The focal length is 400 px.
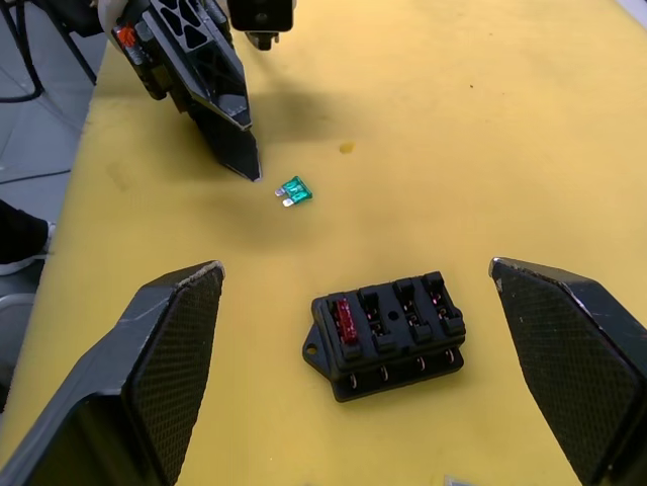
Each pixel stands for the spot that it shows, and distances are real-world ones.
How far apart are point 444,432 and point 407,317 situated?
2.12 inches

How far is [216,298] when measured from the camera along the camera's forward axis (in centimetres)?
10.2

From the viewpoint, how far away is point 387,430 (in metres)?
0.177

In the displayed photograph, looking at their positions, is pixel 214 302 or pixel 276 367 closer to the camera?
pixel 214 302

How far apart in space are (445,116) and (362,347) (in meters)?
0.205

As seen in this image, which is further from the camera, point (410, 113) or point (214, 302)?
point (410, 113)

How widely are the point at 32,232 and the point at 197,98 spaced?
3.233ft

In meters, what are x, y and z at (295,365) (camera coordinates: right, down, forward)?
(-0.014, 0.060, 0.192)

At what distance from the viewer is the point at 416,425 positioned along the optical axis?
0.179 m

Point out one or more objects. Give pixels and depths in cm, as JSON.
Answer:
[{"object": "red fuse", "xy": [345, 320], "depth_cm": 16.8}]

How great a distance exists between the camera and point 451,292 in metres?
0.219

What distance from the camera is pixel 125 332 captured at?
66mm

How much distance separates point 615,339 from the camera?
0.063m

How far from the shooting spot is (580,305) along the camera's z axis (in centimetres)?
7.1

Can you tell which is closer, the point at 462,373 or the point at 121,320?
the point at 121,320

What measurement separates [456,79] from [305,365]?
0.265 m

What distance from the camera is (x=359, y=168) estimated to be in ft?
0.874

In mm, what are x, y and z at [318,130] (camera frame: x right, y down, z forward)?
(-4, -79, 285)
